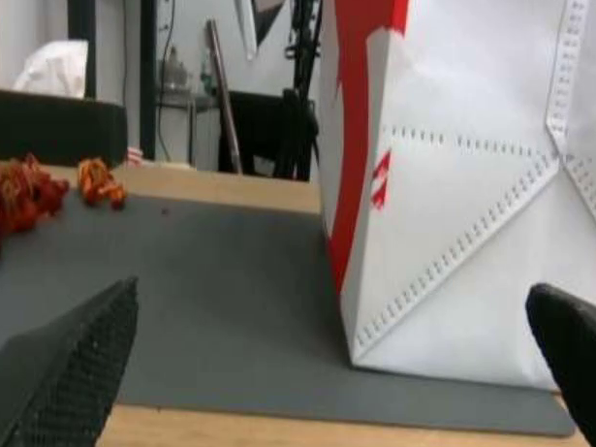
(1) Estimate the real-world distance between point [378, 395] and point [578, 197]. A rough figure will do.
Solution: Around 13 cm.
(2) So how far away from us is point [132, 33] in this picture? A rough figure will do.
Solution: It's about 132 cm away.
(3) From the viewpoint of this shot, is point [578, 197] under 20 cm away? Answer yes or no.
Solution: no
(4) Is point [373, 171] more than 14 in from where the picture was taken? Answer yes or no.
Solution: no
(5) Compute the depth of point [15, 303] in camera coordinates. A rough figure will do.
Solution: Approximately 29 cm.
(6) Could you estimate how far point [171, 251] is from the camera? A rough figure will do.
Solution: Approximately 41 cm.
